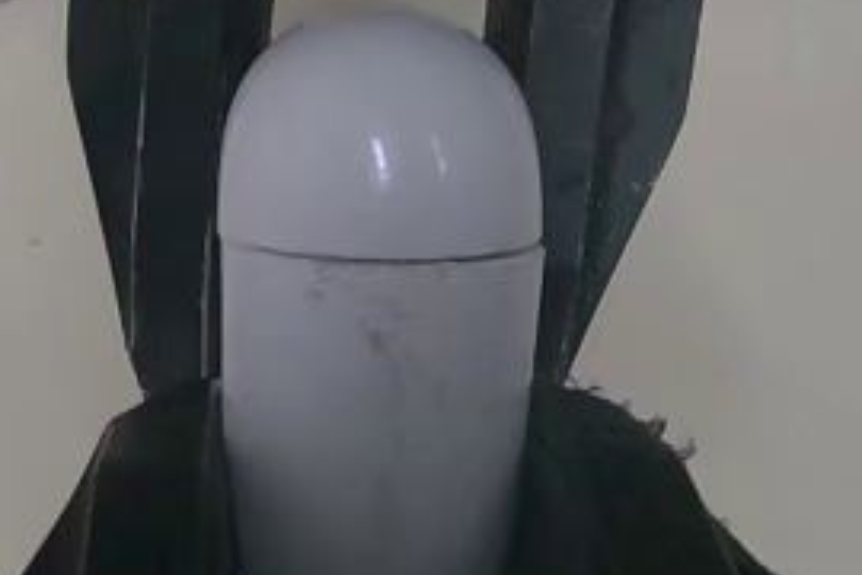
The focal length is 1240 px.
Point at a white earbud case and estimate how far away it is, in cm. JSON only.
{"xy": [378, 356], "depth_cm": 7.6}
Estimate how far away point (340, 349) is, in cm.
7.6
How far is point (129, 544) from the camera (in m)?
0.070
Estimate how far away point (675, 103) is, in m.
0.098
